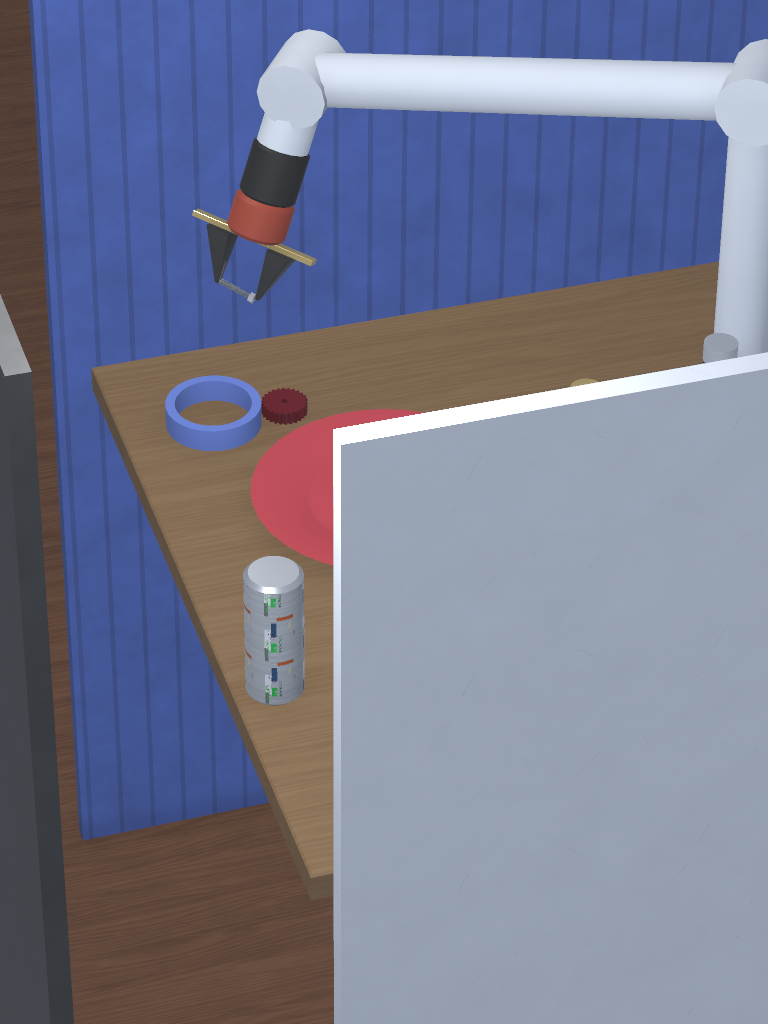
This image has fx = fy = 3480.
Q: how far away is the spot at pixel column 159, row 920 from the camera in this shot
(in cm)
A: 398 cm
Q: Distance of the can located at column 274, row 630 from the lens? (in cm)
A: 304 cm
Q: Distance between the can located at column 274, row 630 and the gear located at column 284, row 406 please
(in cm)
A: 45 cm
